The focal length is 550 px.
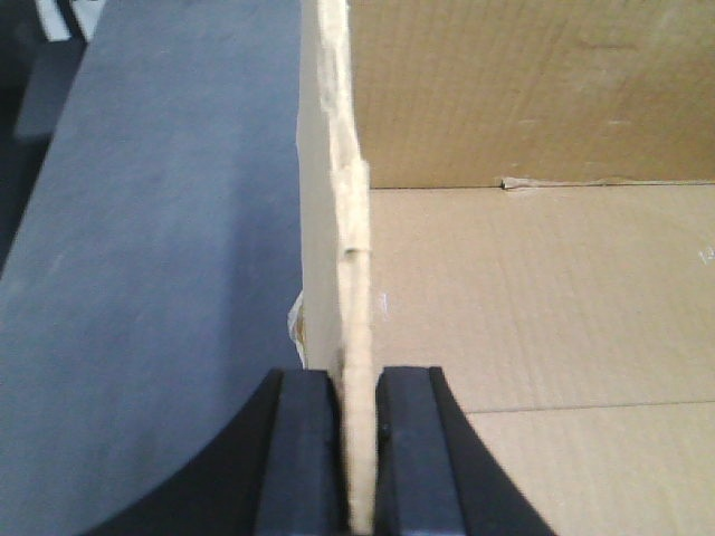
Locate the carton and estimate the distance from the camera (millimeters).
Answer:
(536, 280), 331 millimeters

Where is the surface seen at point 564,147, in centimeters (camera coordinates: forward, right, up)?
(33.1, 13.1, 5.7)

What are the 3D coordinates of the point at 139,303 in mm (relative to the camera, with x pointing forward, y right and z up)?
(486, -181, -53)

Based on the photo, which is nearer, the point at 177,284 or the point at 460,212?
the point at 460,212

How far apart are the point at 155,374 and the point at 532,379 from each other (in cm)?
29.4

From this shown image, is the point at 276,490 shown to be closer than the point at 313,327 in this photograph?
Yes

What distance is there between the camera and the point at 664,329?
0.322 meters

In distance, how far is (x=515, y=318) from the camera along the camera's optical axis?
31.7 centimetres

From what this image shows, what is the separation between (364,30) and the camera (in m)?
0.251

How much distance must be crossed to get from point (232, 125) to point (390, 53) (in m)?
0.397

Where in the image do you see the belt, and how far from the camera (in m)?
[169, 223], 0.540 m

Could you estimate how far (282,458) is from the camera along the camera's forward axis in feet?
0.259

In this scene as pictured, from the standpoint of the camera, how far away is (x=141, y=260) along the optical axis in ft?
1.684

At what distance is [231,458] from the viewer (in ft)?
0.252

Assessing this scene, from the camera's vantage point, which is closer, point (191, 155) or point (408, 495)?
point (408, 495)

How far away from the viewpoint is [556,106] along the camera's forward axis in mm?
301

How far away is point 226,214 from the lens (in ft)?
1.801

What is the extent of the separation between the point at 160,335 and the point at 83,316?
7.1 cm

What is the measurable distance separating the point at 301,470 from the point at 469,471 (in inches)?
0.91
